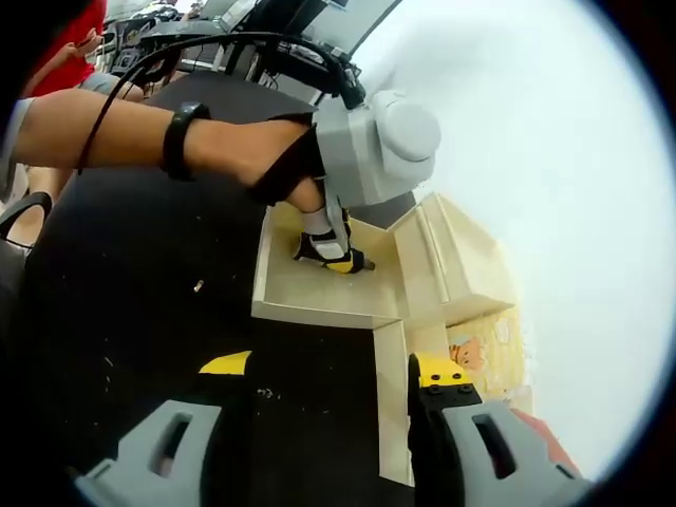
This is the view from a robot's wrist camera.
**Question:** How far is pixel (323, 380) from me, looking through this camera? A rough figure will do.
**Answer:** Estimated at 8 inches.

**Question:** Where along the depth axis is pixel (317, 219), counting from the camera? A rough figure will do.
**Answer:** Roughly 6 inches.

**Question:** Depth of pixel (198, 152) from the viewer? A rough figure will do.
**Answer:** It's roughly 5 inches from the lens.

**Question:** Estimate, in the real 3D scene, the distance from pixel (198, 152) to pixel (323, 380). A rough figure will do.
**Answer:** Around 9 inches.

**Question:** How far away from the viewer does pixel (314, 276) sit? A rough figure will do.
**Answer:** It's 11 inches away.

